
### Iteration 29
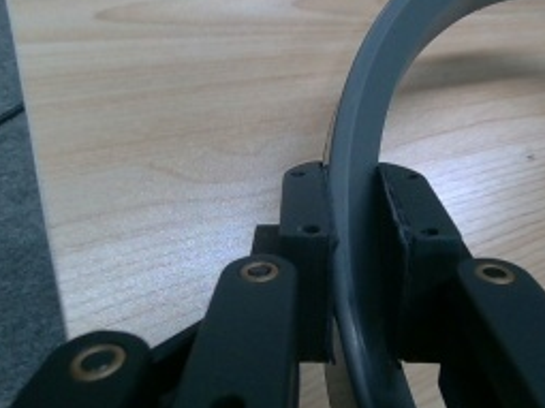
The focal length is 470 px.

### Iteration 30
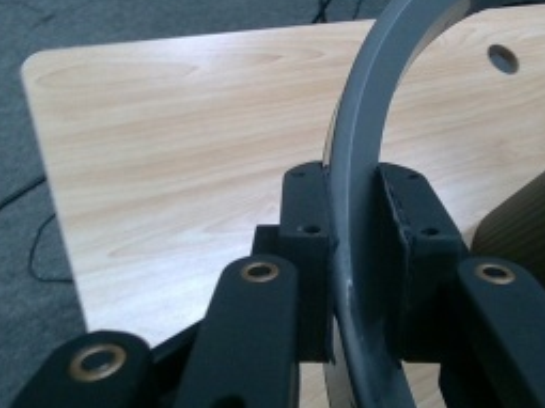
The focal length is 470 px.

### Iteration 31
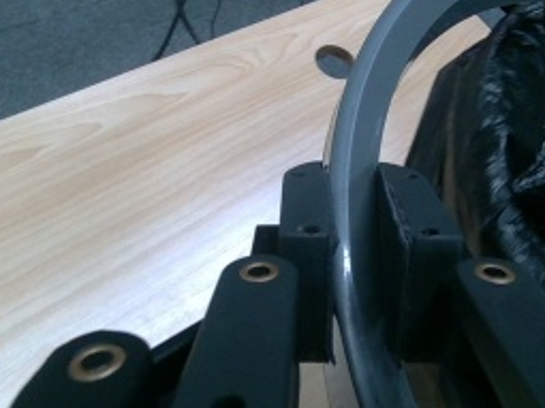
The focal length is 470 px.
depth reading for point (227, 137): 45.2cm
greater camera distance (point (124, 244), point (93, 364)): point (124, 244)
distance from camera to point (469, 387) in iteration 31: 7.1cm
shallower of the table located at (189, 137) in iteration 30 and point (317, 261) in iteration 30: point (317, 261) in iteration 30
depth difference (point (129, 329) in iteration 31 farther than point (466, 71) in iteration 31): 17.8cm
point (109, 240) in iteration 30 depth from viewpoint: 37.7cm
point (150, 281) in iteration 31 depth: 38.0cm
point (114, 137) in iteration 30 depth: 41.5cm
